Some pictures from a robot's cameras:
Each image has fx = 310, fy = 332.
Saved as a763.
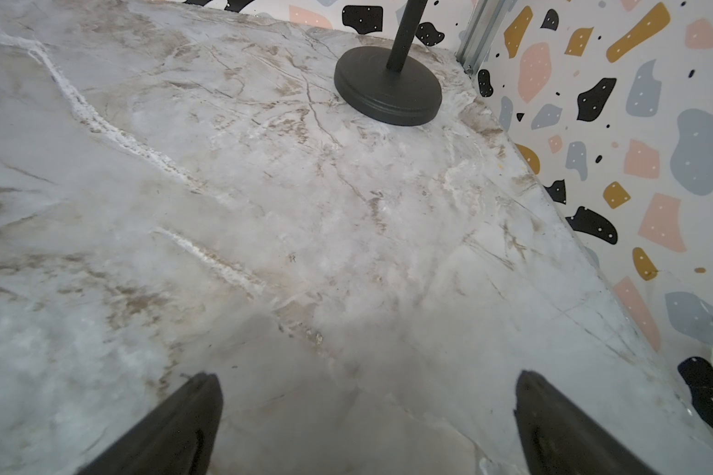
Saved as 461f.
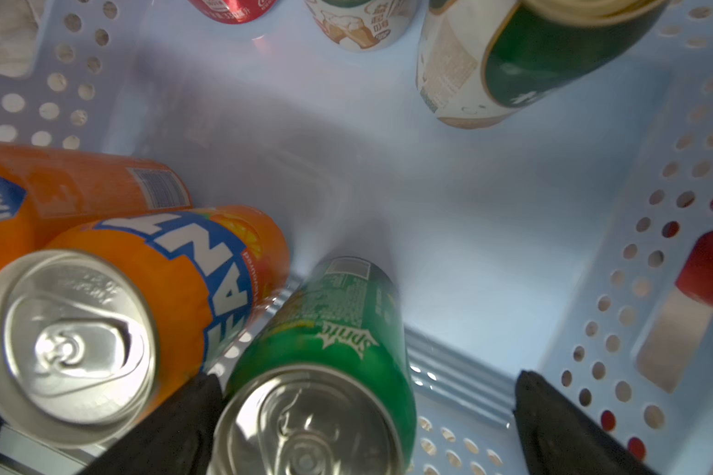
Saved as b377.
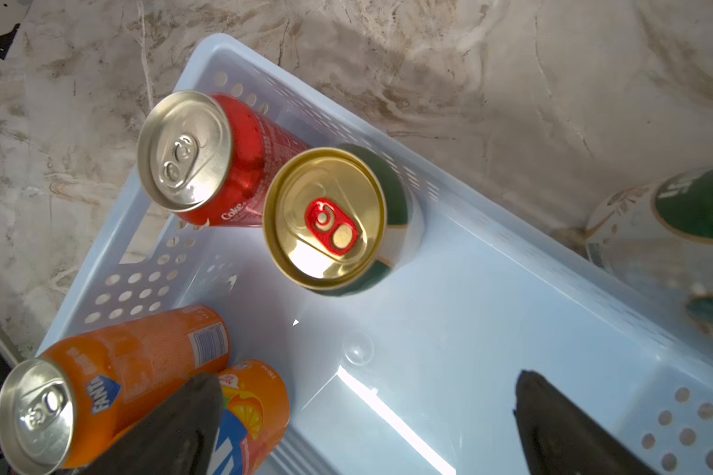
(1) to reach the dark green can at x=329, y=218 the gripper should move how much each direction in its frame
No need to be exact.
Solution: 2 centimeters left; 3 centimeters up; 5 centimeters forward
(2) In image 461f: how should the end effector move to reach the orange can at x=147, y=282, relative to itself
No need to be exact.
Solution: 6 centimeters left; 3 centimeters up; 1 centimeter forward
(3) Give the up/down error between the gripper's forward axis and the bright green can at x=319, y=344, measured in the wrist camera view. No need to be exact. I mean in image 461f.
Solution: 2 centimeters up
